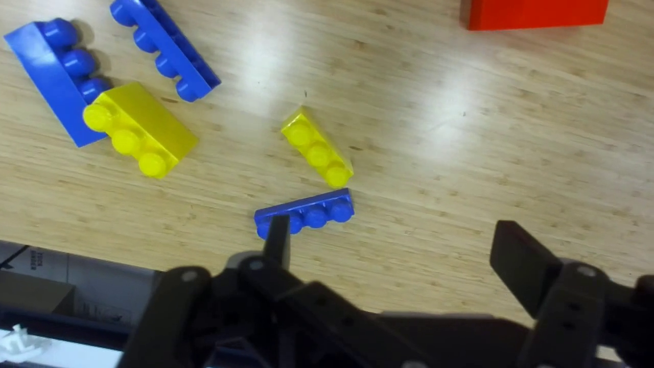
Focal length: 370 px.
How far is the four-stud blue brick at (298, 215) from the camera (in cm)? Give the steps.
True span ≈ 12.2 cm
Edge pixels: (255, 226), (352, 203)
Span in the image = √((352 − 255)² + (226 − 203)²) = 100 px
Depth = focal length × true span ÷ span in the image = 370 × 12.2 ÷ 100 = 45.1 cm
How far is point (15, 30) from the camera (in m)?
0.369
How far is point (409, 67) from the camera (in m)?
0.424
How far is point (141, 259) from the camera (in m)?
0.514
